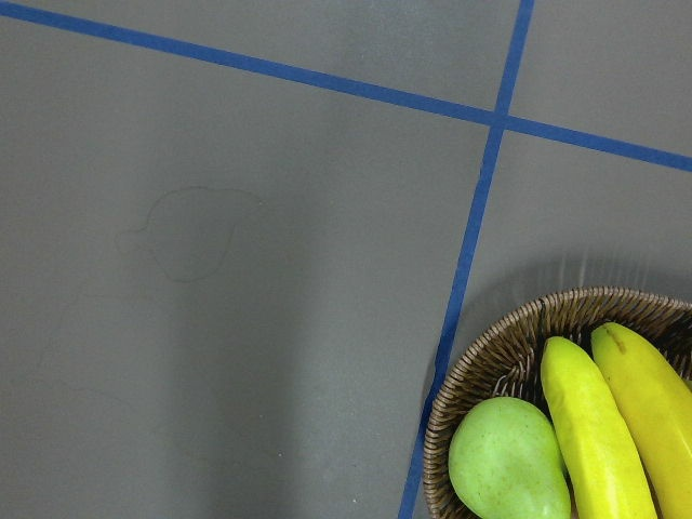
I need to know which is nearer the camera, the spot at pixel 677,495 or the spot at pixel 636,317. spot at pixel 677,495
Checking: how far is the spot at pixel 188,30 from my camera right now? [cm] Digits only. 35.3
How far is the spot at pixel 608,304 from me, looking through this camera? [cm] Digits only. 32.6
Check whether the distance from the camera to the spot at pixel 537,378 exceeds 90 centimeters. no
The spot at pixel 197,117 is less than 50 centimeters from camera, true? yes
